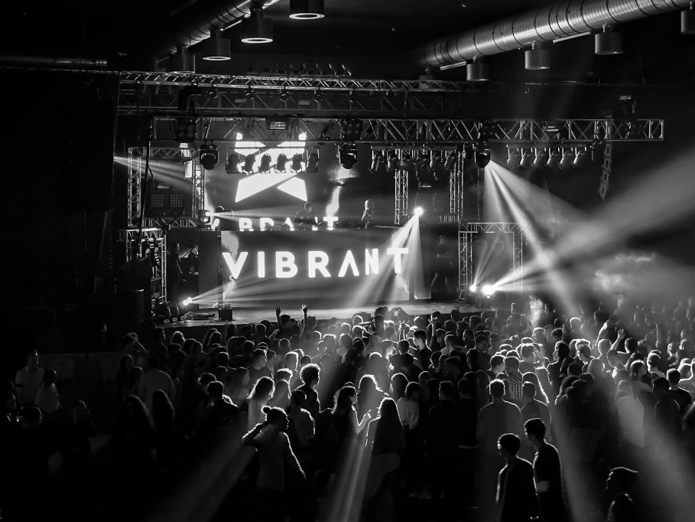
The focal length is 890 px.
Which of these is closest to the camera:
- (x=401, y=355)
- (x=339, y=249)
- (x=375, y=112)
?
(x=401, y=355)

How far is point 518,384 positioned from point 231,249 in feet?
45.4

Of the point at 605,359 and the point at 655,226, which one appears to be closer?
the point at 605,359

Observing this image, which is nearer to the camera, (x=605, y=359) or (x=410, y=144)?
(x=605, y=359)

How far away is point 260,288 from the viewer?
70.5 feet

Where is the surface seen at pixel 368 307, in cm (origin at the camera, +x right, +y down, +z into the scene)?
(50, 113, 2172)

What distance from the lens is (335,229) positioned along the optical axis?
21.7 m

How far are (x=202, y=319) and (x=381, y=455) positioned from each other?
12.5 metres

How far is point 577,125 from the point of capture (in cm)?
2039

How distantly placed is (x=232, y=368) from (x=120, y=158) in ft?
31.9

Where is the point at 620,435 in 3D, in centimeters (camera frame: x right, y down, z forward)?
(235, 150, 769)

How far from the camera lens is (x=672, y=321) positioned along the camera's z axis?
48.9ft

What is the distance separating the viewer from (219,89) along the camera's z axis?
16.9 m

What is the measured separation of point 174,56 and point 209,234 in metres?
6.29

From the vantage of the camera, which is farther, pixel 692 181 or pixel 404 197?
pixel 404 197

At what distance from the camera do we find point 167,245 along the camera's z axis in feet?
65.1

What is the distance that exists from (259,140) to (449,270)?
7.97m

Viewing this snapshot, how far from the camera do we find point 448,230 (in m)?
23.0

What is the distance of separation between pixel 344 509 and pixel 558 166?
15639 mm

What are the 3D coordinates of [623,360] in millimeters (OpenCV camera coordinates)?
(2945, 1065, 9546)

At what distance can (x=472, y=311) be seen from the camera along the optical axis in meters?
20.1

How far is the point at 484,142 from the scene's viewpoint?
17503 millimetres

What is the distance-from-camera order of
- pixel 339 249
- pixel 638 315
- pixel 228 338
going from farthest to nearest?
pixel 339 249 → pixel 638 315 → pixel 228 338
